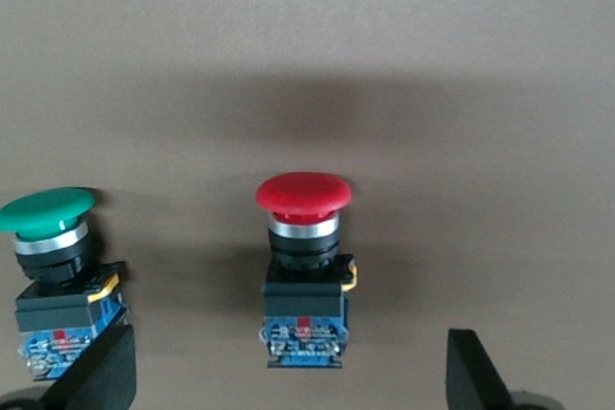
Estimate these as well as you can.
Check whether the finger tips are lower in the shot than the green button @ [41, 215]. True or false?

true

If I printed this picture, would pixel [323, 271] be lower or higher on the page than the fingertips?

higher

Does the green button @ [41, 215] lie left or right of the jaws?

left

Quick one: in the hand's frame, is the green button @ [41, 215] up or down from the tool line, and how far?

1.1 in up

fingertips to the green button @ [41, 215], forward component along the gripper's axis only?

roughly 2.1 in

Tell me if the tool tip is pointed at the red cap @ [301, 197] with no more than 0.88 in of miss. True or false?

false

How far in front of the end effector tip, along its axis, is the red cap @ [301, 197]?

roughly 2.1 in

